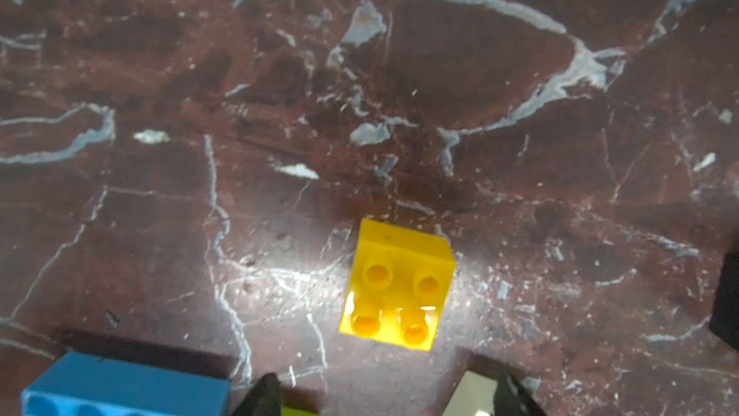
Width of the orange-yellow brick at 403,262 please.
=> 31 mm
